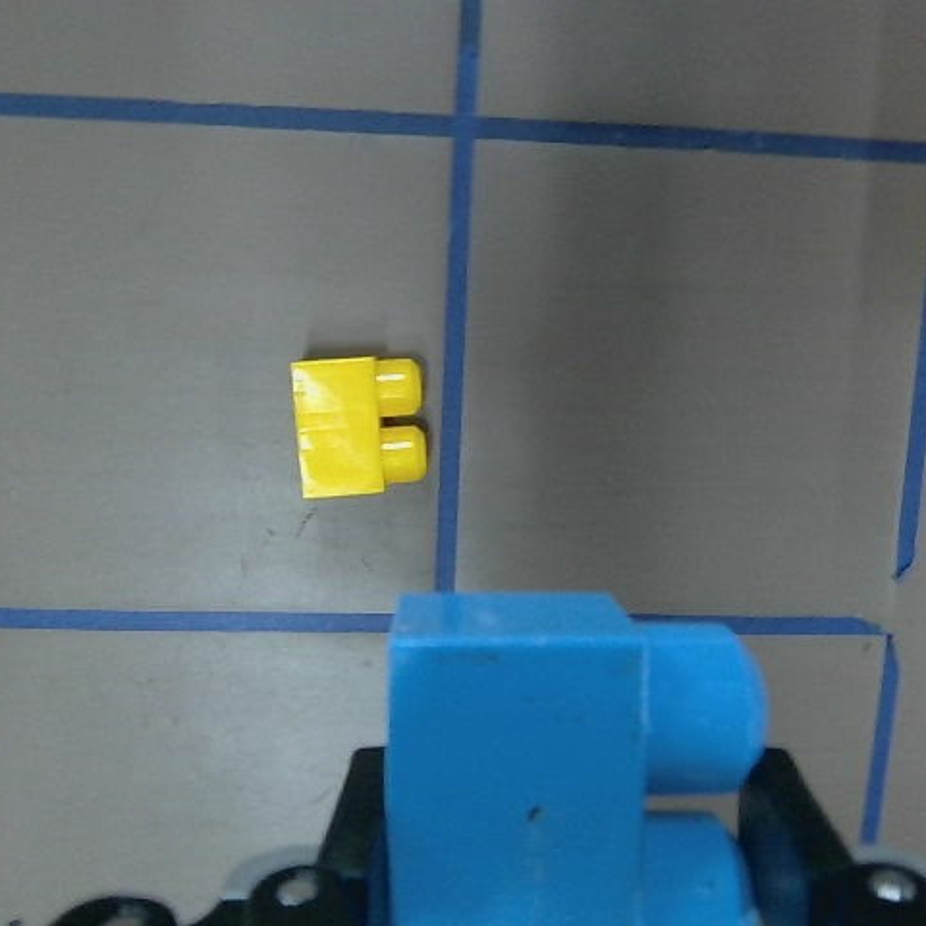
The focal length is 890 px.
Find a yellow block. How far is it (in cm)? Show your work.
Pixel: (352, 454)
Endpoints: (355, 357), (364, 492)
Span in pixels = √((364 − 355)² + (492 − 357)²) = 135 px
Physical span ≈ 6.4 cm
Distance = focal length × physical span ÷ span in pixels = 890 × 6.4 ÷ 135 = 42.2 cm
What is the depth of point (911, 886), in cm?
10.8
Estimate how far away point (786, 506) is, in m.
0.46
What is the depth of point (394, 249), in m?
0.43
